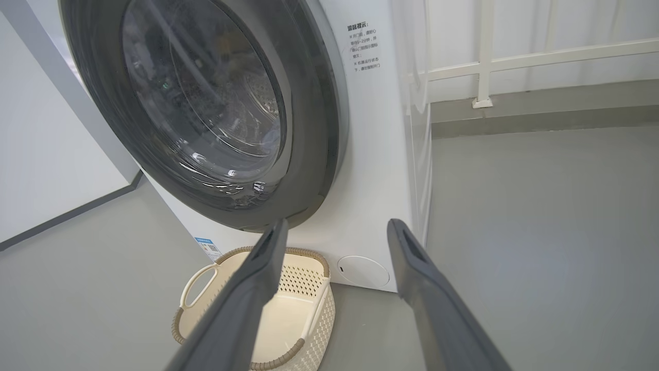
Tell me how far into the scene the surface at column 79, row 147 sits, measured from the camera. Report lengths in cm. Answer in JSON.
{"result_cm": 128.5}
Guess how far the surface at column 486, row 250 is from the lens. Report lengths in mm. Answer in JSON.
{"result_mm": 557}
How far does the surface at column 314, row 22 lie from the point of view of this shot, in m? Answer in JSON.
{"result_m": 0.237}
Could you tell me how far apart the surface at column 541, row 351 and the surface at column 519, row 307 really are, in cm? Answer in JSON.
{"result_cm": 7.7}
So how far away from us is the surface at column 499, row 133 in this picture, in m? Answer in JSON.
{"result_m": 0.914}
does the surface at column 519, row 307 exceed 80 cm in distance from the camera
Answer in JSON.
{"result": false}
